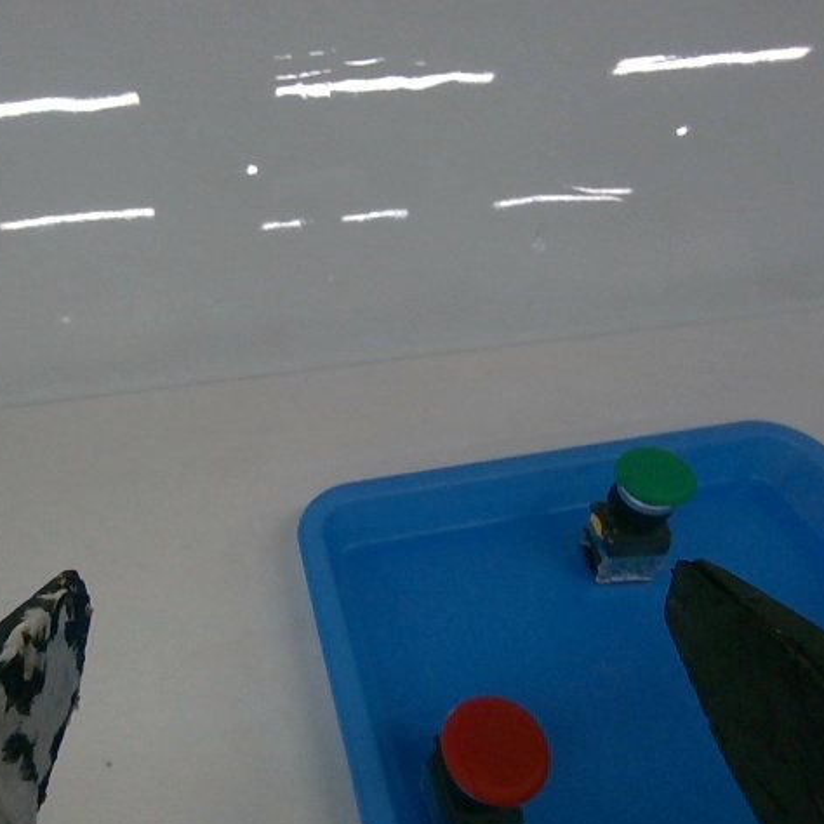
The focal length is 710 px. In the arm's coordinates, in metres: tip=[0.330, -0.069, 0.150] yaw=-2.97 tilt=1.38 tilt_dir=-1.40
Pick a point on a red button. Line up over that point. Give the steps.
Red button: pixel (494, 746)
Going straight down, the gripper lands: below the picture
Offset right in the picture ≈ 0.050 m
Offset up in the picture ≈ 0.054 m
Picture right, in the arm's axes = (cos(yaw), sin(yaw)) = (cos(-2.97), sin(-2.97)) = (-0.985, -0.171)
Picture up, in the arm's axes = (-sin(yaw), cos(yaw)) = (0.171, -0.985)
Move = offset right × picture right + offset up × picture up = 0.050 × (-0.985, -0.171) + 0.054 × (0.171, -0.985) = (-0.040, -0.062) m
Target = tip + move = (0.330, -0.069) + (-0.040, -0.062) = (0.290, -0.131) m
Distance to move = √((-0.040)² + (-0.062)²) = 0.074 m
Lined up before moving (within 0.02 m)? 0.074 ≥ 0.02, so no
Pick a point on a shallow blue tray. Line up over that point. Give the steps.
Shallow blue tray: pixel (452, 586)
Going straight down, the gripper lands: below the picture
Offset right in the picture ≈ 0.060 m
Offset up in the picture ≈ 0.176 m
Picture right, in the arm's axes = (cos(yaw), sin(yaw)) = (cos(-2.97), sin(-2.97)) = (-0.985, -0.171)
Picture up, in the arm's axes = (-sin(yaw), cos(yaw)) = (0.171, -0.985)
Move = offset right × picture right + offset up × picture up = 0.060 × (-0.985, -0.171) + 0.176 × (0.171, -0.985) = (-0.029, -0.184) m
Target = tip + move = (0.330, -0.069) + (-0.029, -0.184) = (0.301, -0.253) m
Distance to move = √((-0.029)² + (-0.184)²) = 0.186 m
Lined up before moving (within 0.02 m)? 0.186 ≥ 0.02, so no
